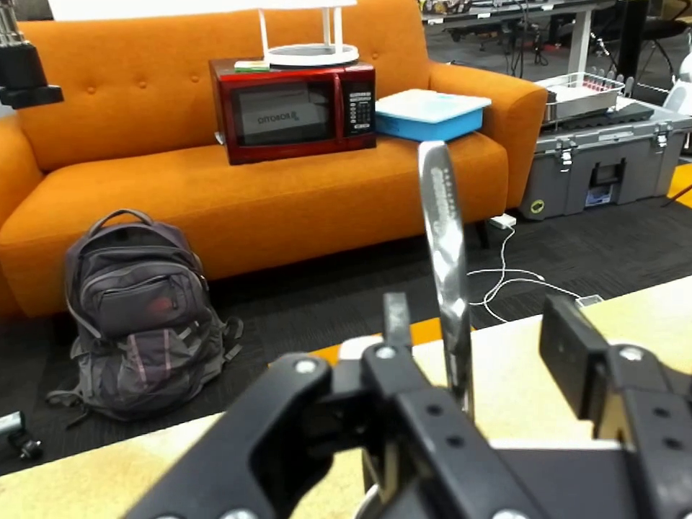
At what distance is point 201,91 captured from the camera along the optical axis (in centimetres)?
184.0

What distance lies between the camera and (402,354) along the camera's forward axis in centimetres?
12.4

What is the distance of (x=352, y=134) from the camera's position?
1696 mm

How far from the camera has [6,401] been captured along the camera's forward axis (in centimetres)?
138.7

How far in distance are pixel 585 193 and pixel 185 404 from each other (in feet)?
5.349

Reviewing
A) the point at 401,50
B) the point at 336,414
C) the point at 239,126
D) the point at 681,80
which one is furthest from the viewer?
the point at 681,80

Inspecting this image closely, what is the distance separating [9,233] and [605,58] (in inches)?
151.55

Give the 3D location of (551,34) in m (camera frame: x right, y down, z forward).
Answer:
(1.870, -2.050, 4.714)

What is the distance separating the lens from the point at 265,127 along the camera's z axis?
162.2 cm

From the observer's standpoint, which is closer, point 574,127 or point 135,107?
point 135,107

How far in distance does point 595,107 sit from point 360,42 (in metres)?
0.944

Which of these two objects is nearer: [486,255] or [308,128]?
[308,128]

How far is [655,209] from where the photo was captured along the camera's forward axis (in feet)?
6.737

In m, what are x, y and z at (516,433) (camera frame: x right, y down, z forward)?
(0.102, 0.104, 0.309)

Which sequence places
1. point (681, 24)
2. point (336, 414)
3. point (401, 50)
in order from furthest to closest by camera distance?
1. point (681, 24)
2. point (401, 50)
3. point (336, 414)

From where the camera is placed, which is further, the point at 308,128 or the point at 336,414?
the point at 308,128

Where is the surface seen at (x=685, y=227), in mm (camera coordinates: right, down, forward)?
(1280, -121, 1914)

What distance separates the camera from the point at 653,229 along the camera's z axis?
6.302ft

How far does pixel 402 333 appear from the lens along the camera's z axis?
13.6 cm

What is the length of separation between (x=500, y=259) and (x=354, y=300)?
55.1 centimetres

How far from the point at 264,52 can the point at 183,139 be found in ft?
1.371

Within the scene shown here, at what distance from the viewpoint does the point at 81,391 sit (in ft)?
4.424

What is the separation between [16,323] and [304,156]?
1007mm
